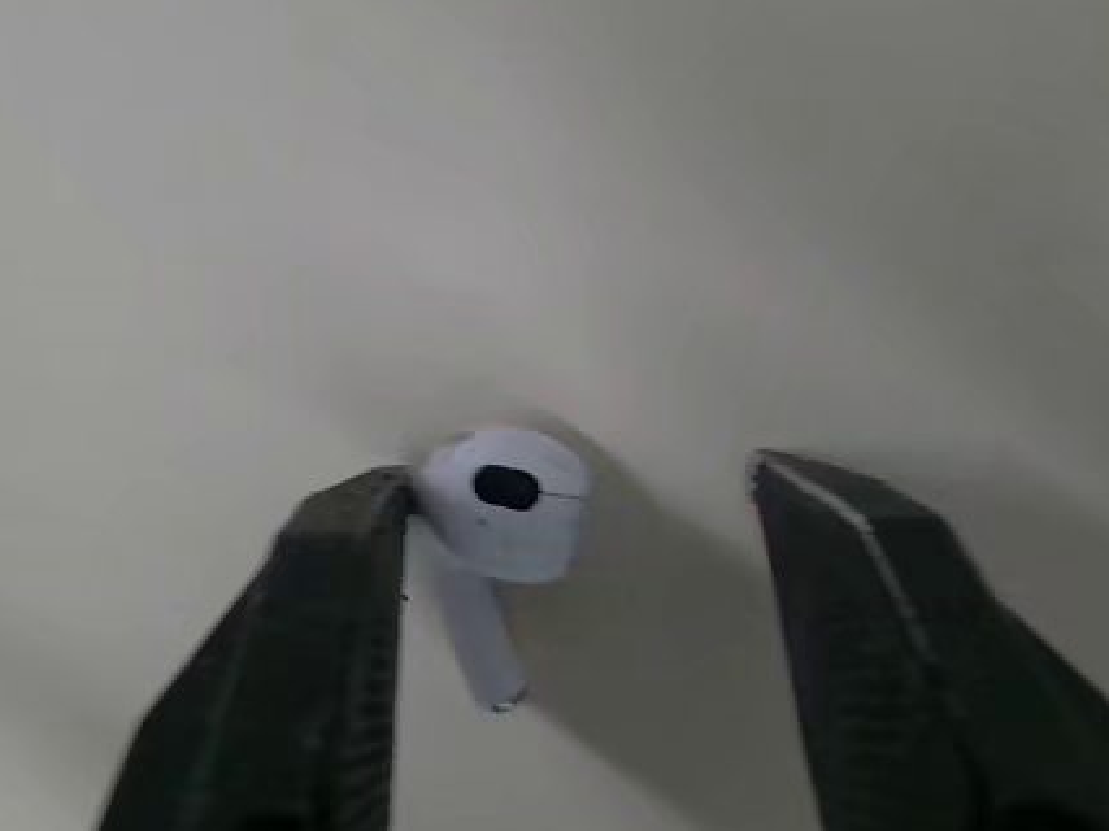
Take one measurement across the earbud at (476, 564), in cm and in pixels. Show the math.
True span ≈ 2.6 cm
Endpoints: (449, 643), (524, 429)
Span in the image = √((524 − 449)² + (643 − 429)²) = 227 px
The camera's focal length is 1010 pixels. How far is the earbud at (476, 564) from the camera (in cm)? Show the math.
Distance = focal length × true span / span in the image = 1010 × 2.6 / 227 = 11.6 cm
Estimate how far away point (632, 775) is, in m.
0.112
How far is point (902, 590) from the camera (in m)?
0.070
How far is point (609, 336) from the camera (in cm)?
10.7
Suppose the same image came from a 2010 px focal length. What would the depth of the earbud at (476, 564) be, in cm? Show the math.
Distance = focal length × true span / span in the image = 2010 × 2.6 / 227 = 23.0 cm
